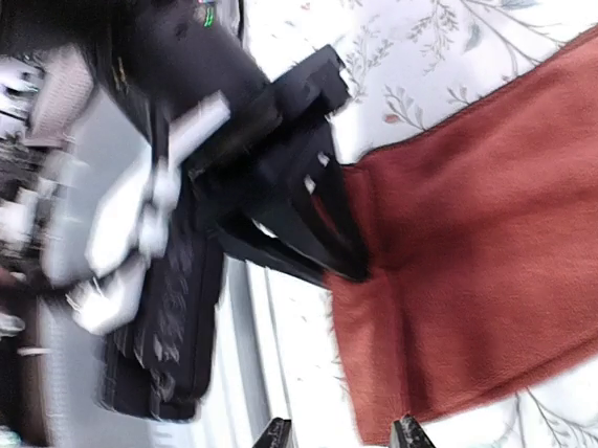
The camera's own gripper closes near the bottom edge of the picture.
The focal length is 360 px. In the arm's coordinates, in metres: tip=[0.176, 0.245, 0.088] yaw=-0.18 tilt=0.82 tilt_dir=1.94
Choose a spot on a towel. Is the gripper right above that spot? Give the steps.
Towel: pixel (515, 222)
Spot straight below the gripper: (422, 388)
Gap right in the image: about 0.051 m
Gap up in the image: about 0.075 m
Image right, in the arm's axes = (cos(yaw), sin(yaw)) = (cos(-0.18), sin(-0.18)) = (0.984, -0.179)
Image up, in the arm's axes = (-sin(yaw), cos(yaw)) = (0.179, 0.984)
Move = gap right * image right + gap up * image up = 0.051 * (0.984, -0.179) + 0.075 * (0.179, 0.984) = (0.064, 0.065) m
Goal = tip + move = (0.176, 0.245) + (0.064, 0.065) = (0.240, 0.310) m
Length of the move = sqrt(0.064^2 + 0.065^2) = 0.091 m
Lined up (within 0.02 m)? 0.091 >= 0.02, so no
